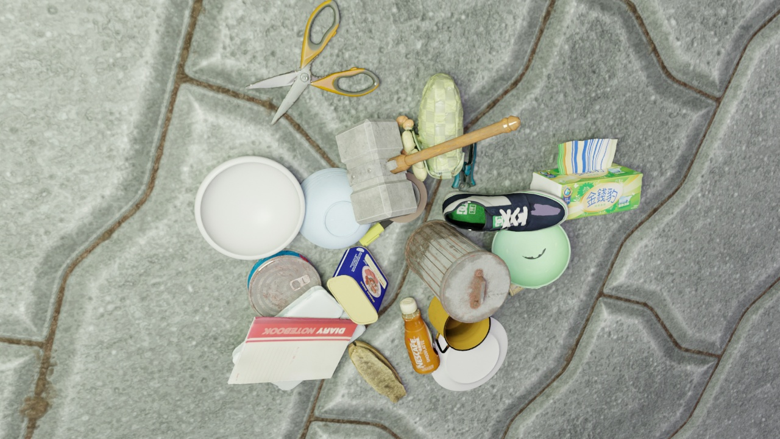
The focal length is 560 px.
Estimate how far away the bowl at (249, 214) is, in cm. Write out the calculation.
Edges: (194, 208), (305, 208)
Physical span ≈ 18.6 cm
Span in pixels = 305 − 194 = 111 px
Depth = focal length × physical span ÷ span in pixels = 560 × 18.6 ÷ 111 = 93.8 cm
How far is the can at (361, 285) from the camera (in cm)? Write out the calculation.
Edges: (337, 265), (377, 319)
Physical span ≈ 12.4 cm
Span in pixels = √((377 − 337)² + (319 − 265)²) = 67 px
Depth = focal length × physical span ÷ span in pixels = 560 × 12.4 ÷ 67 = 103.6 cm
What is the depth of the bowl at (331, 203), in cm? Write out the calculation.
Edges: (335, 167), (335, 249)
Physical span ≈ 14.4 cm
Span in pixels = 249 − 167 = 82 px
Depth = focal length × physical span ÷ span in pixels = 560 × 14.4 ÷ 82 = 98.3 cm
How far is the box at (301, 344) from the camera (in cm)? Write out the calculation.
Edges: (228, 383), (339, 304)
Physical span ≈ 25.4 cm
Span in pixels = √((339 − 228)² + (383 − 304)²) = 136 px
Depth = focal length × physical span ÷ span in pixels = 560 × 25.4 ÷ 136 = 104.6 cm
